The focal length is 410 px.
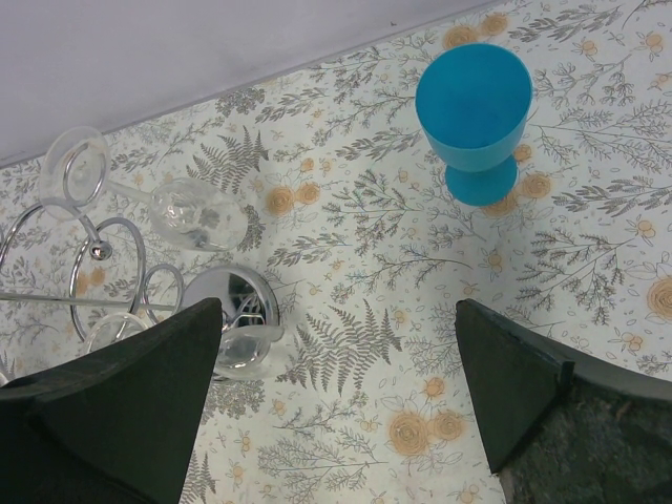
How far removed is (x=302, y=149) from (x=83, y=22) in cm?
28.7

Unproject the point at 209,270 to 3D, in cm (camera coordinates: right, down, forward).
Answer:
(-16.8, 1.8, 53.0)

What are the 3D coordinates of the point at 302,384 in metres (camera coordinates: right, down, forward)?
(-0.043, 0.149, 0.477)

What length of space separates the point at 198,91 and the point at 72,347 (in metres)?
0.43

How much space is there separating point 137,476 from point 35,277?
736 millimetres

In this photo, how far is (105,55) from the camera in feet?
1.70

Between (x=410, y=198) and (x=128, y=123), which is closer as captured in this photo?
(x=410, y=198)

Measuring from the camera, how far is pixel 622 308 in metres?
0.38

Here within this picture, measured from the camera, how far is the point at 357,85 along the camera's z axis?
0.52m

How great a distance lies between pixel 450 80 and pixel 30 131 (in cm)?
68.6

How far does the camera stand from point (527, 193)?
0.43 meters

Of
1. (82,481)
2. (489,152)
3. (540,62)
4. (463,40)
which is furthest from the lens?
(463,40)

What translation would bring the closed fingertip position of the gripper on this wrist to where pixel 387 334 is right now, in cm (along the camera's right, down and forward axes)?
(5.4, 6.7, 30.5)

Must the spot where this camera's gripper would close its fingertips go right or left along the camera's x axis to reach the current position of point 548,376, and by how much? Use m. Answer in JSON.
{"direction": "right", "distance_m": 0.043}

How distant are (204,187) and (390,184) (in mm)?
210

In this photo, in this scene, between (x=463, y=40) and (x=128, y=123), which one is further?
(x=128, y=123)

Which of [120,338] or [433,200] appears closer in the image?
[120,338]

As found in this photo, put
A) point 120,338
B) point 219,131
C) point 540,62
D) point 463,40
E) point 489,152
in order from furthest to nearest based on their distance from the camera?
point 219,131, point 463,40, point 540,62, point 489,152, point 120,338

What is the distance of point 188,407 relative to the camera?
11.8 centimetres

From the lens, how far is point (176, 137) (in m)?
0.61

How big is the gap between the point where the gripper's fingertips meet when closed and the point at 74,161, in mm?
249

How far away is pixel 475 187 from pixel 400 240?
0.10 m

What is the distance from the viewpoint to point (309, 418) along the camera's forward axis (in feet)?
1.53

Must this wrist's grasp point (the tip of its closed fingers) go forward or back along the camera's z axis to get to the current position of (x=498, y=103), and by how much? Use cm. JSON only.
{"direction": "forward", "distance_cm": 15.3}

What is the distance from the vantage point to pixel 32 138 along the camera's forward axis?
683 mm

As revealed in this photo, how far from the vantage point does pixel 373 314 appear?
1.523 ft

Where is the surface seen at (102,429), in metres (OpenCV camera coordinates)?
(-0.045, 0.033, 0.076)
